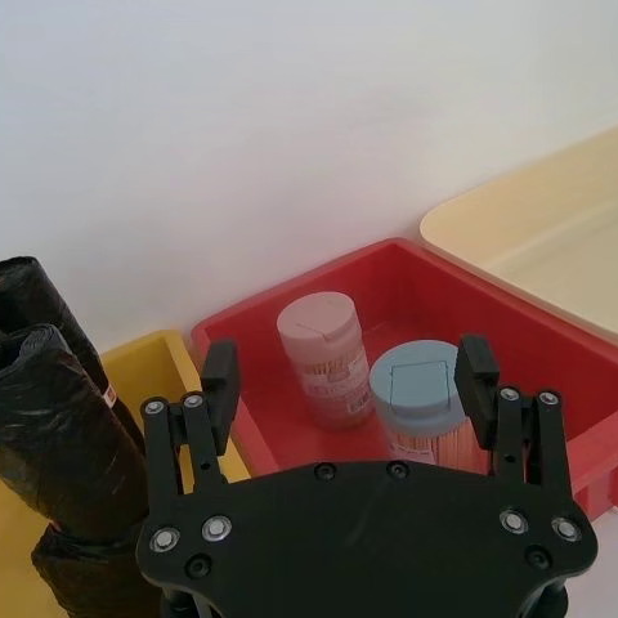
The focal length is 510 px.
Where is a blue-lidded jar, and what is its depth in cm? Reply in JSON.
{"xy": [420, 394], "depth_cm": 23.6}
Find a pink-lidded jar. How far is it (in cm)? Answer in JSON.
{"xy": [318, 350], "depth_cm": 30.3}
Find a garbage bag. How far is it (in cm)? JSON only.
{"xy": [45, 438], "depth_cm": 18.9}
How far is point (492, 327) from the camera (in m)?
0.324
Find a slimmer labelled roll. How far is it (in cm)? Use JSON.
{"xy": [4, 292], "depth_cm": 24.9}
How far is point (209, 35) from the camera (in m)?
0.316
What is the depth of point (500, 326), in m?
0.317
